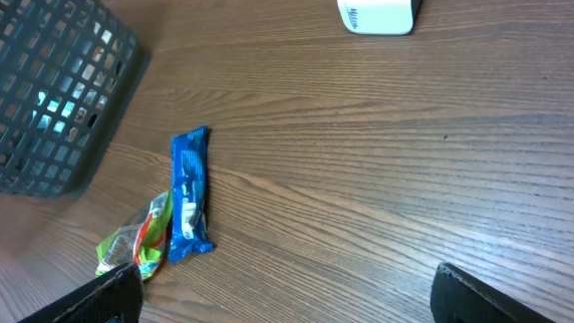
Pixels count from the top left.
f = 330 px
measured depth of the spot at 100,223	556 mm.
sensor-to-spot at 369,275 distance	319 mm.
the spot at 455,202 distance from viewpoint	305 mm.
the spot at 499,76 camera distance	324 mm.
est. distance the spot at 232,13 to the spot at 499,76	440 mm.
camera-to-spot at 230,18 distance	577 mm.
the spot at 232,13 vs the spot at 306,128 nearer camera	The spot at 306,128.
